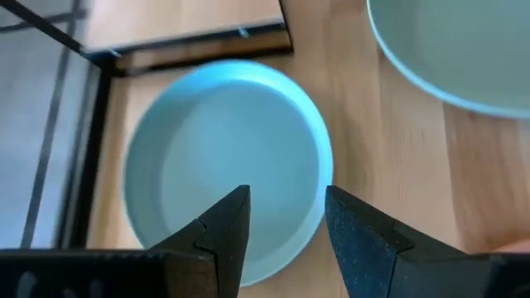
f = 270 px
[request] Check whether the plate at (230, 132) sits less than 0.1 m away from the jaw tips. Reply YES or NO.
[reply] NO
